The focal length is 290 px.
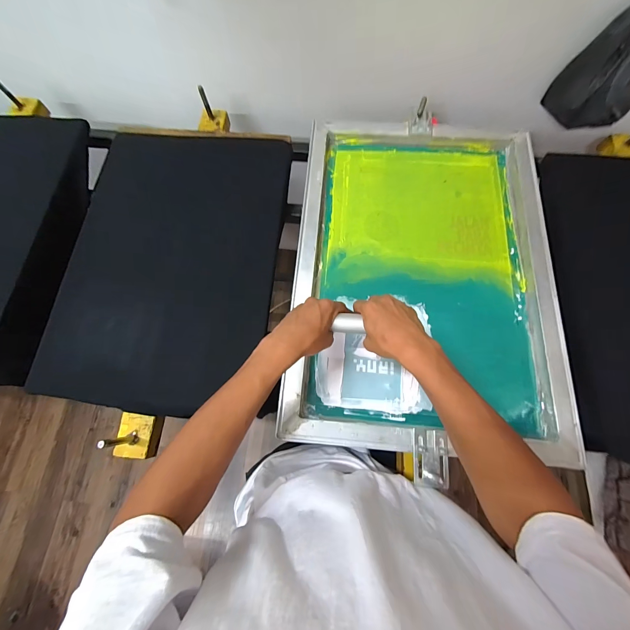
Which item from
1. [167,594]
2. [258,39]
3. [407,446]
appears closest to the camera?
[167,594]

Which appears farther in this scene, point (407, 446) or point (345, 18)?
point (345, 18)

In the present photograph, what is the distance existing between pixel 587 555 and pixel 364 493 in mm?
191

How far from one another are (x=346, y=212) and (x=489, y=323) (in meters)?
0.350

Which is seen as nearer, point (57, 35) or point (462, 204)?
point (462, 204)

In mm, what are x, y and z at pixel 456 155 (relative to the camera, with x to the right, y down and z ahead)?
(313, -353, 649)

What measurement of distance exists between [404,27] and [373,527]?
0.877 meters

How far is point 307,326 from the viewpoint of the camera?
374 mm

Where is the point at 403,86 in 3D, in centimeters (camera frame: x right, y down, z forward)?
(20.7, -53.4, 68.8)

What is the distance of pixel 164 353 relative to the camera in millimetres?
538

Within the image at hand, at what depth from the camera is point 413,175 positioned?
64.1 cm

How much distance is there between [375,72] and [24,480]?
1.955 meters

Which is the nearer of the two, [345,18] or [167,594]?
[167,594]

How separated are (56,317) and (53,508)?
121.6 centimetres

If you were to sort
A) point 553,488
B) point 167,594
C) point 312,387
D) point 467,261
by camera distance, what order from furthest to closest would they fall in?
point 467,261 → point 312,387 → point 553,488 → point 167,594

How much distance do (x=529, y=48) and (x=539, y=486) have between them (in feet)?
2.948

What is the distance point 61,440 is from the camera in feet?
4.271

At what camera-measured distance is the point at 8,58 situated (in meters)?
0.811

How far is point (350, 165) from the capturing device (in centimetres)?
65.3

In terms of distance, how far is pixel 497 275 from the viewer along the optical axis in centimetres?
55.9

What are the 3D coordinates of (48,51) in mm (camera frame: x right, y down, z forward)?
(-753, -742, 829)

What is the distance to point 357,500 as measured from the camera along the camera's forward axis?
1.033 feet

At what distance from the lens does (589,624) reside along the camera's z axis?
20.2 centimetres
